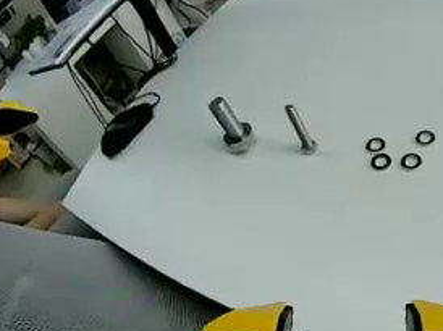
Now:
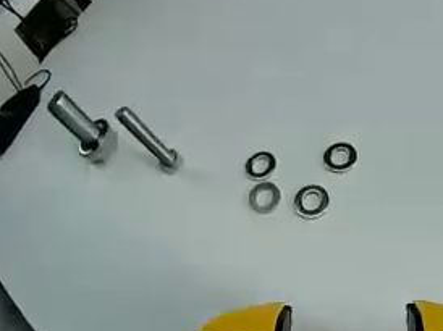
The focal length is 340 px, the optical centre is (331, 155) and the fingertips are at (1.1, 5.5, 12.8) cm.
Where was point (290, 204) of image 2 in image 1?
[398, 164]
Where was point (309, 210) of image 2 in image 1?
[411, 166]
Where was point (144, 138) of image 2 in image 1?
[299, 128]
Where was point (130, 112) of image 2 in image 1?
[293, 108]
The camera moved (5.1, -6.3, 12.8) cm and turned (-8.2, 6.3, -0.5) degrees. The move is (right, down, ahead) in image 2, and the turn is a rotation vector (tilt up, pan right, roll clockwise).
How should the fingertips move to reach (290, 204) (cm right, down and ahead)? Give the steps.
Same point in image 1: (398, 164)
Lens distortion: small
Corrected for the turn = (398, 164) rotated by (8.2, -6.3, 0.5) degrees = (360, 116)
Disparity in y = 116 - 204 = -88 px
Pixels from centre = 116 - 155 = -39 px
Depth = (focal length * move down - pixels from centre * move ahead) / disparity = (340 * (-6.3) - (-39) * 12.8) / (-88) = (-2142 - (-499.2)) / (-88) = -1642.8 / (-88) = 18.7 cm
Right of the camera = (x - centre x) * depth / focal length = (290 - 331) * 18.7 / 340 = -2.3 cm
Down from the camera = (y - centre y) * depth / focal length = (204 - 155) * 18.7 / 340 = 2.7 cm
Offset = (right, down, depth) - fingertips = (-2.3, 2.7, 18.7) - (1.1, 5.5, 12.8) = (-3.4, -2.8, 5.9) cm
Would closing now pinch that exact spot? no
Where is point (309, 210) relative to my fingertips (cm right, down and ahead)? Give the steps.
Same point in image 1: (411, 166)
Lens distortion: small
Corrected for the turn = (411, 166) rotated by (8.2, -6.3, 0.5) degrees = (373, 118)
Disparity in y = 118 - 210 = -92 px
Pixels from centre = 118 - 155 = -37 px
Depth = (focal length * move down - pixels from centre * move ahead) / disparity = (340 * (-6.3) - (-37) * 12.8) / (-92) = (-2142 - (-473.6)) / (-92) = -1668.4 / (-92) = 18.1 cm
Right of the camera = (x - centre x) * depth / focal length = (309 - 331) * 18.1 / 340 = -1.2 cm
Down from the camera = (y - centre y) * depth / focal length = (210 - 155) * 18.1 / 340 = 2.9 cm
Offset = (right, down, depth) - fingertips = (-1.2, 2.9, 18.1) - (1.1, 5.5, 12.8) = (-2.3, -2.6, 5.3) cm
Would closing now pinch that exact spot? no
